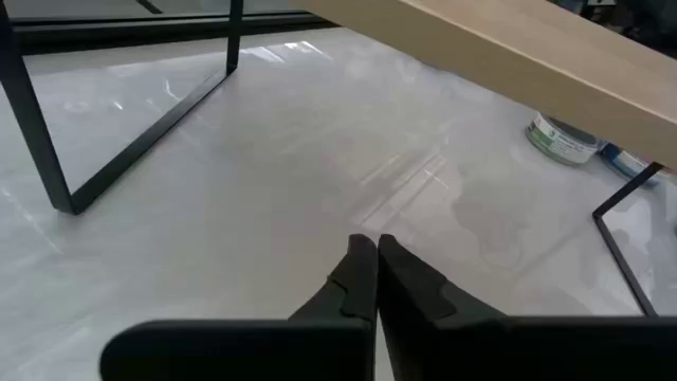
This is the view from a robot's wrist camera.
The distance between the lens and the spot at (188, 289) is 8 inches.
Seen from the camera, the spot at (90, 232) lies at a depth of 8 inches.
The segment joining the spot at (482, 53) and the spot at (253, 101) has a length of 10 inches.
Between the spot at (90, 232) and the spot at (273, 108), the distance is 7 inches.
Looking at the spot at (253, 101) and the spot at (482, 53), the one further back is the spot at (253, 101).
